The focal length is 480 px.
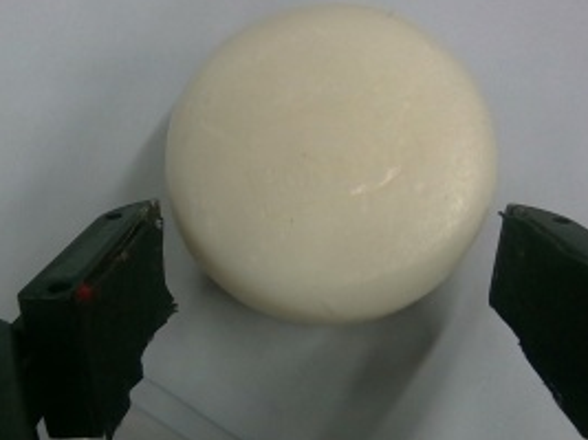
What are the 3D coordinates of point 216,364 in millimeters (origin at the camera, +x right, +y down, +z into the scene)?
(-19, 36, 119)

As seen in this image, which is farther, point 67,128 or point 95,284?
point 67,128

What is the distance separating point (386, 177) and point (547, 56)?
0.08 meters

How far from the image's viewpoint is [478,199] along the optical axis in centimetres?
9.2

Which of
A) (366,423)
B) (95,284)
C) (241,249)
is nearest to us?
(95,284)

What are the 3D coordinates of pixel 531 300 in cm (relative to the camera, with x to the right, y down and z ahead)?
(4.2, 1.4, 8.5)

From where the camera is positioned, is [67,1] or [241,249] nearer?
[241,249]

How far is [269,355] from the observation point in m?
0.12

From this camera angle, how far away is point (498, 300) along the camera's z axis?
0.309 feet

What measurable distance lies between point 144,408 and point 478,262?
0.302 ft

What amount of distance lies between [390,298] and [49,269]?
58mm

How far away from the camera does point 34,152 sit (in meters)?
0.13

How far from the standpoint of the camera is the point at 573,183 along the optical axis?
0.13 metres

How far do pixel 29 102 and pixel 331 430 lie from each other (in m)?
0.12

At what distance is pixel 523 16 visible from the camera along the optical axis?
0.443 ft

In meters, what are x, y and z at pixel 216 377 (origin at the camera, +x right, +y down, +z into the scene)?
(-0.019, 0.039, 0.118)

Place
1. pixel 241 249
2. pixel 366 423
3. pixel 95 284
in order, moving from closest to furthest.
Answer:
pixel 95 284
pixel 241 249
pixel 366 423

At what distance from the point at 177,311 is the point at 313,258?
0.160ft

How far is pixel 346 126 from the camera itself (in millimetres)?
91

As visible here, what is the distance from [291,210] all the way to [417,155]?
2.6 cm

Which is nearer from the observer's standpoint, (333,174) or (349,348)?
(333,174)

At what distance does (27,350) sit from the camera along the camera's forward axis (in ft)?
0.21

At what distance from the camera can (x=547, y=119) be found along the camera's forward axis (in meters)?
0.13
